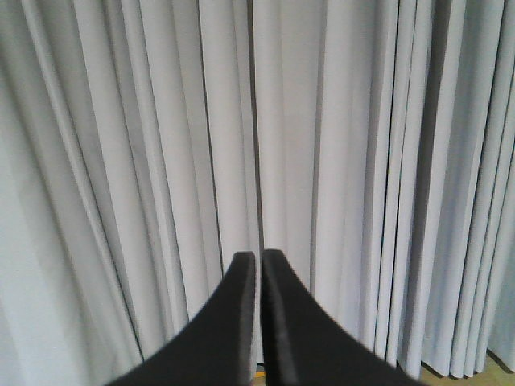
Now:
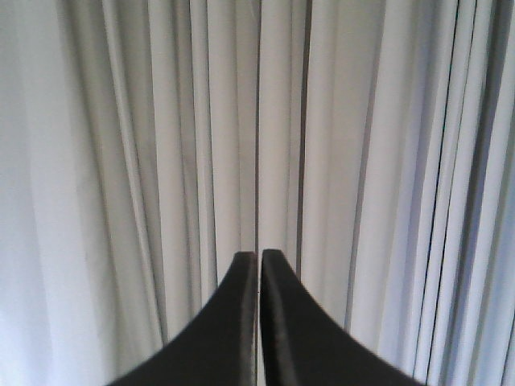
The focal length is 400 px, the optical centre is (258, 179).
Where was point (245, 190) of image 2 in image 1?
[201, 173]
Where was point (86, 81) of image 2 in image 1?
[11, 74]
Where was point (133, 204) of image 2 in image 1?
[83, 199]
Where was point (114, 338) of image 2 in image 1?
[83, 334]
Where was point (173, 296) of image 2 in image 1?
[139, 284]
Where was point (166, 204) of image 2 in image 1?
[119, 196]
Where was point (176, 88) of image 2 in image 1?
[114, 74]
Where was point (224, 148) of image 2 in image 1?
[174, 134]
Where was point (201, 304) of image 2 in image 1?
[168, 288]
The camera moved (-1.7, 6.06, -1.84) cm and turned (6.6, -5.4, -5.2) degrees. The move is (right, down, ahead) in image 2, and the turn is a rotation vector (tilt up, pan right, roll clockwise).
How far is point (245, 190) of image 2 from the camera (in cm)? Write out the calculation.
Same point in image 1: (201, 173)
Lens distortion: small
Without the rotation = (201, 173) rotated by (-6.6, 5.4, 5.2) degrees = (238, 216)
Shift in y = 216 - 190 = 26 px
Pixels from centre = 216 - 179 = 37 px
Depth = (focal length * move down - pixels from centre * move ahead) / shift = (400 * 6.06 - 37 * (-1.84)) / 26 = (2424 - (-68.08)) / 26 = 2492.08 / 26 = 95.8 cm
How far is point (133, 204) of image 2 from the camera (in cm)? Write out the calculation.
Same point in image 1: (83, 199)
Lens distortion: small
Without the rotation = (83, 199) rotated by (-6.6, 5.4, 5.2) degrees = (122, 230)
Shift in y = 230 - 204 = 26 px
Pixels from centre = 230 - 179 = 51 px
Depth = (focal length * move down - pixels from centre * move ahead) / shift = (400 * 6.06 - 51 * (-1.84)) / 26 = (2424 - (-93.84)) / 26 = 2517.84 / 26 = 96.8 cm
